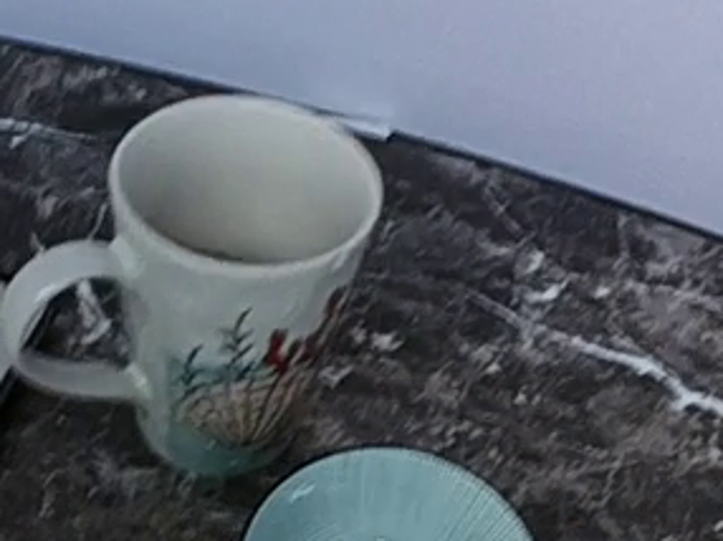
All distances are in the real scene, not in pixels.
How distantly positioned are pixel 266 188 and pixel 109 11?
307mm

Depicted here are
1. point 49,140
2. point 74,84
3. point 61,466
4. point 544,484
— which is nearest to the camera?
point 61,466

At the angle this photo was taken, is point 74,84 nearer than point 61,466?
No

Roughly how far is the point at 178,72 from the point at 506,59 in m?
0.227

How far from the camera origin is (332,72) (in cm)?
57.2

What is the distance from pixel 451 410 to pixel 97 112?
28.7 centimetres

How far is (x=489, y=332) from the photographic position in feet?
1.492

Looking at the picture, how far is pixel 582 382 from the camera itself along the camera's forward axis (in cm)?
44.4

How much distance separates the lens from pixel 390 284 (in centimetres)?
46.4

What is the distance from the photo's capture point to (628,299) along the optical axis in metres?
0.498

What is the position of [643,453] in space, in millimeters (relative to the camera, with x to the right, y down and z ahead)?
(144, 90, 419)

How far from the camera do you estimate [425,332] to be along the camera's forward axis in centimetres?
44.5

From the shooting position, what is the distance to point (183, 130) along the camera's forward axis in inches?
12.28

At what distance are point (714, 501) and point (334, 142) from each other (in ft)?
0.870

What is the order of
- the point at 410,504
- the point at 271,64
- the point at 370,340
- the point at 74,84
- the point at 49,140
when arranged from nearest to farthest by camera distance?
the point at 410,504 → the point at 370,340 → the point at 49,140 → the point at 74,84 → the point at 271,64

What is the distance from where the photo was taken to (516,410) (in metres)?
0.422

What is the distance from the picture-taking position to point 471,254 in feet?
1.624

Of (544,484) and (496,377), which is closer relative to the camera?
(544,484)

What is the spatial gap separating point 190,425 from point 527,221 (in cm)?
27.7

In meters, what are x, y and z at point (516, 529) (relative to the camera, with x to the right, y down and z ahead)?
(0.059, 0.094, 0.307)

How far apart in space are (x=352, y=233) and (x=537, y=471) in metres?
0.172

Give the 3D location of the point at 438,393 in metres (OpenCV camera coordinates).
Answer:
(0.038, 0.059, 0.420)
